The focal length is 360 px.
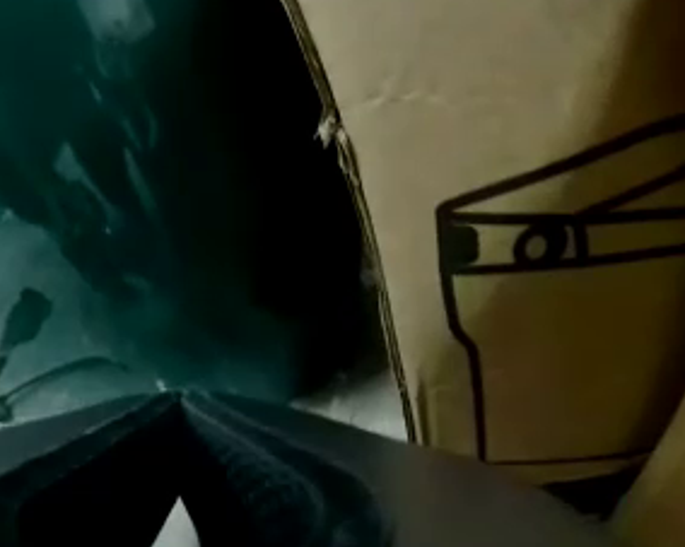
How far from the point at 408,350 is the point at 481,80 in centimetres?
13.6

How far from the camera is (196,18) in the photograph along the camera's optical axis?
0.579 feet

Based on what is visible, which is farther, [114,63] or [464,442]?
[464,442]

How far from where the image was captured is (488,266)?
0.16 meters

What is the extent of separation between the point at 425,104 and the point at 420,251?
6.1 cm

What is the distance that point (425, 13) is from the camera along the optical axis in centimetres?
10.6

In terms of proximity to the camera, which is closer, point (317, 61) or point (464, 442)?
point (317, 61)

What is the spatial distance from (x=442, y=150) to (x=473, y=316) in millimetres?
81

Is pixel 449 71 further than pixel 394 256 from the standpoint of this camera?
No

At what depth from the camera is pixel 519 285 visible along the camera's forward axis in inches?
6.45

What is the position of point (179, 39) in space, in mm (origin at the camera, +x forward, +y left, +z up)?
(177, 89, 143)

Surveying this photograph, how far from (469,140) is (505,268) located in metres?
0.06

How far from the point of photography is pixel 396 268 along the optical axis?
0.17 m

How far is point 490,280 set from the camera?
16.5 centimetres

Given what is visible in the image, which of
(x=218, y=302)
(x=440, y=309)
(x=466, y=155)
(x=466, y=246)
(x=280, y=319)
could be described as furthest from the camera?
(x=280, y=319)

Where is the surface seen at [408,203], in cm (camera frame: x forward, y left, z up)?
(15.1, -2.7, 2.7)

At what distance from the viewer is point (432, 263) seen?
166 mm

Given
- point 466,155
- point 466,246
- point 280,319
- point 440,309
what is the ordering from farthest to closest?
point 280,319 > point 440,309 > point 466,246 > point 466,155

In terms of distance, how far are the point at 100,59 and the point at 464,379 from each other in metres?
0.28

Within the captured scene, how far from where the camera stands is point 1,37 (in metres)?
0.12

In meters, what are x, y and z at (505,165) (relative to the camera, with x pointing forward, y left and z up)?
(0.133, -0.060, 0.036)

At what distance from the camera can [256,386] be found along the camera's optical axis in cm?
41.1

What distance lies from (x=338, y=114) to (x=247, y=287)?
0.22 m
